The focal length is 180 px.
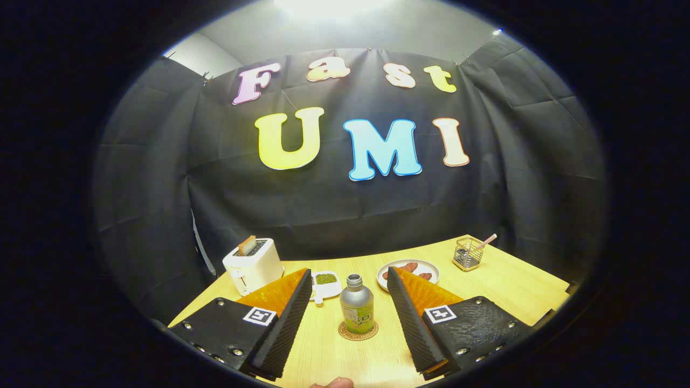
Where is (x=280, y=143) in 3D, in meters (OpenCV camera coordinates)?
(-0.298, -0.279, 0.664)

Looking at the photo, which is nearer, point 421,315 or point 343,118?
point 421,315

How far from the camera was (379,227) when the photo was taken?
0.762m

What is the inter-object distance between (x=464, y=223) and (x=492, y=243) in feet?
1.042

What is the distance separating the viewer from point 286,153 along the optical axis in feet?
2.212

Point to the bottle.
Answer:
(356, 303)

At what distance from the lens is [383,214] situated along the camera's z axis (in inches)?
29.78

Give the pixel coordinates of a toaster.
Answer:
(253,264)

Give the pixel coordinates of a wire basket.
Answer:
[467, 253]

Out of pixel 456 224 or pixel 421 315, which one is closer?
pixel 421 315

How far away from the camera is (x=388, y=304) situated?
0.383 m

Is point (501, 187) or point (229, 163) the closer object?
point (229, 163)

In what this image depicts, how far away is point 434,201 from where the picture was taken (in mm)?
776

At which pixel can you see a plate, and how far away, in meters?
(422, 267), 0.527 meters

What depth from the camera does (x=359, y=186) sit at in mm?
729

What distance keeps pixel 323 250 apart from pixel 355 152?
503 millimetres

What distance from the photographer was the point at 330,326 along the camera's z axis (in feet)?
1.021

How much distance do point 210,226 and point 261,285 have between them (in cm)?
55.3

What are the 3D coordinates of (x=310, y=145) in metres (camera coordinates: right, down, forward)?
(-0.166, -0.264, 0.682)

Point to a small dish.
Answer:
[326, 283]

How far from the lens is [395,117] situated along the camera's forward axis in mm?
706

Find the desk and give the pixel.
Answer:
(506, 285)

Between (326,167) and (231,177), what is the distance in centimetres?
43.8
